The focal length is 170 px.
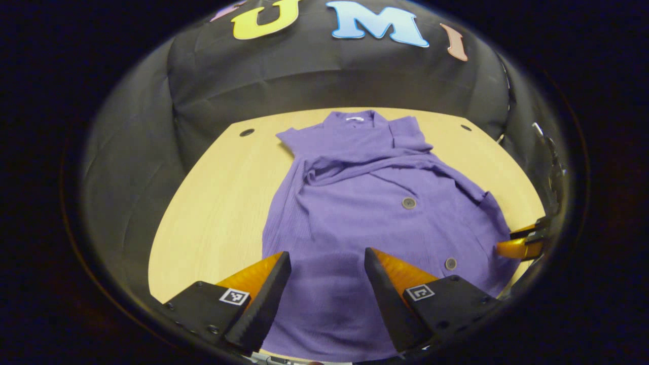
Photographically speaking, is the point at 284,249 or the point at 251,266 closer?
the point at 251,266

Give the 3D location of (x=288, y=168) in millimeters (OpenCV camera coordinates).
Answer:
(-77, -42, 341)

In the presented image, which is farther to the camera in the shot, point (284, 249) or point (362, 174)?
point (362, 174)

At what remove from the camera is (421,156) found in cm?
28.7

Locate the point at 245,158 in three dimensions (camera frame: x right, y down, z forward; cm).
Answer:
(-21.0, -8.1, 39.3)

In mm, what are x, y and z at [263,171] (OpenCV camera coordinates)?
(-136, -37, 345)

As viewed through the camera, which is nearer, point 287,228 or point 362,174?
point 287,228

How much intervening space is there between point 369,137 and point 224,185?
362 mm

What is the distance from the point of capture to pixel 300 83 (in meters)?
0.521

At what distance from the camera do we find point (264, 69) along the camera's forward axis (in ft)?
1.544

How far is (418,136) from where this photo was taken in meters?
0.318

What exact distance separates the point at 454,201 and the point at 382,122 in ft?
1.102

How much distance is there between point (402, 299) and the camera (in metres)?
0.061

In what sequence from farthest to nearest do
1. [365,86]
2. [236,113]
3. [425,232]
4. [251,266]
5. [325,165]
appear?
[236,113]
[365,86]
[325,165]
[425,232]
[251,266]

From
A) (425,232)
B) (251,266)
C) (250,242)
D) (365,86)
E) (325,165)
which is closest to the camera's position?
(251,266)

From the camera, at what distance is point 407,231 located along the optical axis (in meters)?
0.196

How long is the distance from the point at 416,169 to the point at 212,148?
2.075 ft

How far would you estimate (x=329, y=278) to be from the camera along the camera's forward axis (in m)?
0.164

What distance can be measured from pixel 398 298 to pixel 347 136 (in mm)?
371

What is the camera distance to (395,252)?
0.586 feet

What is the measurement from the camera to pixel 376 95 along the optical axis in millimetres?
549

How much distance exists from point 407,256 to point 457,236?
0.094m

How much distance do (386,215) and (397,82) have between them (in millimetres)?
633
